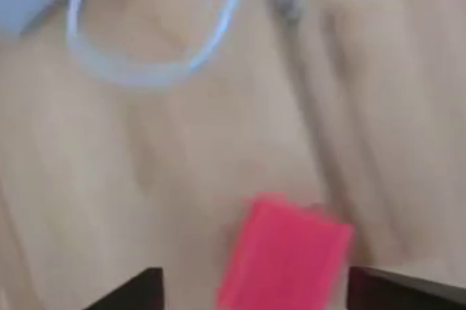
Question: On which side, left or right, of the fingers is the small pink plastic wall charger at 285,270? Tell me briefly.
Answer: It's right for the small pink plastic wall charger at 285,270.

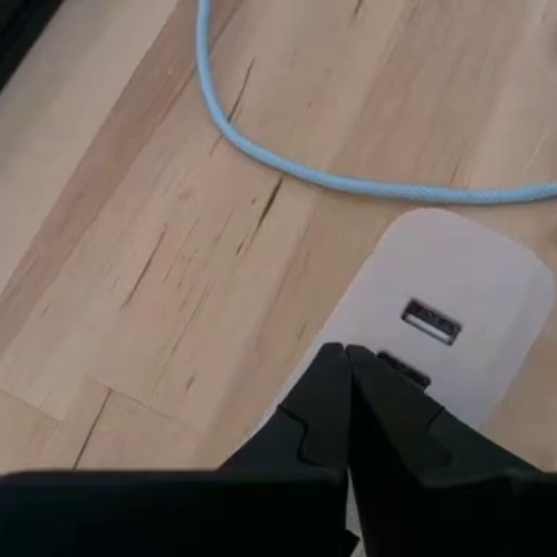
Question: On which side, left or right, of the fingers is the white power strip at 455,302? Tell me briefly.
Answer: It's right for the white power strip at 455,302.

